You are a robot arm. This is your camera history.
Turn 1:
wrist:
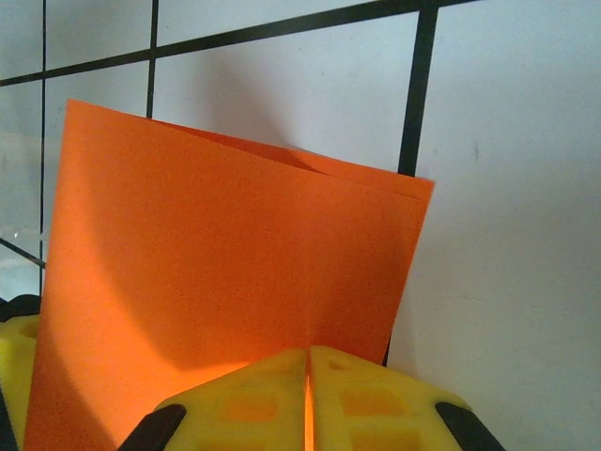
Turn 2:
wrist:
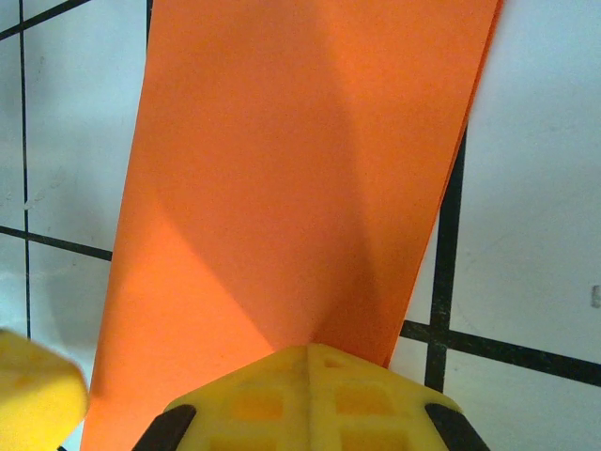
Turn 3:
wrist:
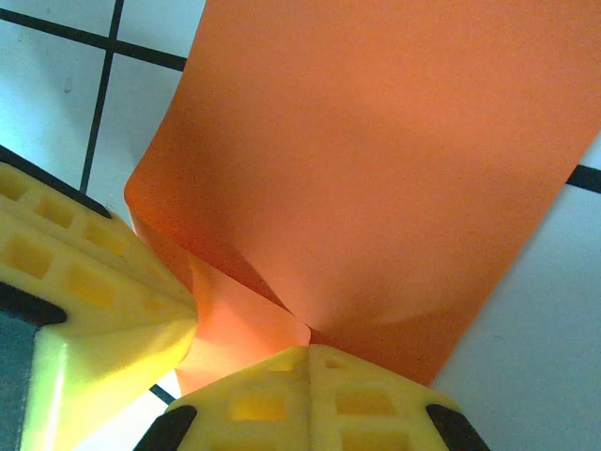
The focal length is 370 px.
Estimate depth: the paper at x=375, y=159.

8.5 centimetres

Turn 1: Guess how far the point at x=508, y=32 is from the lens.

6.7 centimetres

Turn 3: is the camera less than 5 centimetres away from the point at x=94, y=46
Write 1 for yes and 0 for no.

0

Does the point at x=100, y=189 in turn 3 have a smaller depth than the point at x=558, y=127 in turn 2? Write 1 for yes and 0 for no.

0

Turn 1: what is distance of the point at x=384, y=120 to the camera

8.2 centimetres

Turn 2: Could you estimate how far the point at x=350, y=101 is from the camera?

8.3 centimetres

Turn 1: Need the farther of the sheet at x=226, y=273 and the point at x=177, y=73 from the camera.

the point at x=177, y=73

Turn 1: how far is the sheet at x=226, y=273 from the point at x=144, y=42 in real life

10.0 centimetres

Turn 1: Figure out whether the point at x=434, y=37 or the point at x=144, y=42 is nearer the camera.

the point at x=434, y=37

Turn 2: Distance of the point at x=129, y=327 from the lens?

13.5 centimetres

